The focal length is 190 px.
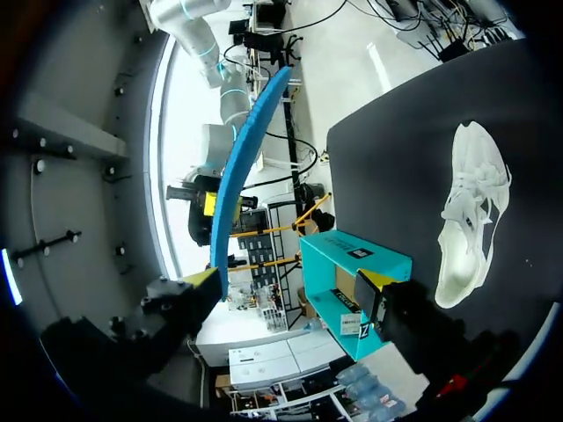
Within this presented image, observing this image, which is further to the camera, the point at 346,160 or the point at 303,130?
the point at 303,130

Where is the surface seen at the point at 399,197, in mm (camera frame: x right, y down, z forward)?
(278, -23, 390)

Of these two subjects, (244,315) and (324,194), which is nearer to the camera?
(324,194)

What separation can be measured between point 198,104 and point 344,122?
10.409 ft

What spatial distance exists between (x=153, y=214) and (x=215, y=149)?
113.31 inches

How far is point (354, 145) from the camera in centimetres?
53.3

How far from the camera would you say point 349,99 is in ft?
5.028

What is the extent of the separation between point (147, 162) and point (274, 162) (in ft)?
6.958

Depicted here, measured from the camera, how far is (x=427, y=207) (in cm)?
31.1

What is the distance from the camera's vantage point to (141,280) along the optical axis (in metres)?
2.400

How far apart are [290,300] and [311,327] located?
0.816m

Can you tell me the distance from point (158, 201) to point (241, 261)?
5.385ft

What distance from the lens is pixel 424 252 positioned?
0.322 m

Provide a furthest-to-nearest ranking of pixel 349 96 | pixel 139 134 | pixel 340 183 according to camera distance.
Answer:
pixel 139 134, pixel 349 96, pixel 340 183

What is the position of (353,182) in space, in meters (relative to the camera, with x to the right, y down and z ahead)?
(0.223, -0.080, 0.579)

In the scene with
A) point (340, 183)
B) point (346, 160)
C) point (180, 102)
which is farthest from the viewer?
point (180, 102)

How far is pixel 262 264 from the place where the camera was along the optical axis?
8.615 feet

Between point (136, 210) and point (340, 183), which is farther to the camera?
point (136, 210)

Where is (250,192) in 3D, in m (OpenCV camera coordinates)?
(-0.590, -0.230, 3.068)

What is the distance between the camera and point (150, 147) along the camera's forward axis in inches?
90.68

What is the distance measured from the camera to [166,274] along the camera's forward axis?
2.511 metres

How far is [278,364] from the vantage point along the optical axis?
6.807 ft

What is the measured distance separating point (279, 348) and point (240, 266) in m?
1.612
